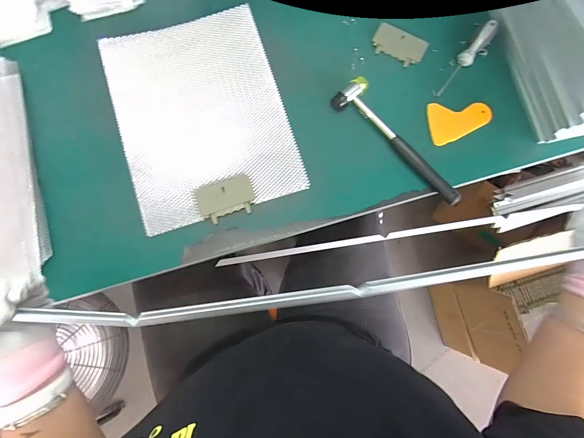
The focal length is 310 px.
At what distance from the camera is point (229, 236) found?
45.5 centimetres

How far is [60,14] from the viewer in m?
0.512

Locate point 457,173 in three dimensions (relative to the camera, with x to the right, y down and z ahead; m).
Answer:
(0.290, -0.080, 0.535)

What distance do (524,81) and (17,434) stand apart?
2.583ft

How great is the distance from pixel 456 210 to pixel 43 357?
1124 mm

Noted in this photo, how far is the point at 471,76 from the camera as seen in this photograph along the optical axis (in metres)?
0.497

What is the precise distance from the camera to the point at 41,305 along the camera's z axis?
0.342m

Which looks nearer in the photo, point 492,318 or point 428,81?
point 428,81

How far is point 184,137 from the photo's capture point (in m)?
0.475

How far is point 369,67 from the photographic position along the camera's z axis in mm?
513

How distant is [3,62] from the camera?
1.557ft

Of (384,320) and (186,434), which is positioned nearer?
(186,434)

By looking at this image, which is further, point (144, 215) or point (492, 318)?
point (492, 318)

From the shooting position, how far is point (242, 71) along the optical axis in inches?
19.40

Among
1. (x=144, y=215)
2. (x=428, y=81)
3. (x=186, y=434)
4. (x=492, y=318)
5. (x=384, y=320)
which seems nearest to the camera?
(x=186, y=434)

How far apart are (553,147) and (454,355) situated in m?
0.992

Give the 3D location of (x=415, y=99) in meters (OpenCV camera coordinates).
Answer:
(0.204, -0.198, 0.504)

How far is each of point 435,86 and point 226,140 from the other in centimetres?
34.6

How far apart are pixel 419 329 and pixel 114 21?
1.283 m

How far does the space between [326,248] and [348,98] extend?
28.0 cm

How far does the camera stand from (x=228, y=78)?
1.607 feet

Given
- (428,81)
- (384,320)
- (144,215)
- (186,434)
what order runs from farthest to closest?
(384,320) > (428,81) > (144,215) > (186,434)

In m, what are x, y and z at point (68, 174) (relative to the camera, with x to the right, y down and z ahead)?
(-0.331, -0.067, 0.453)
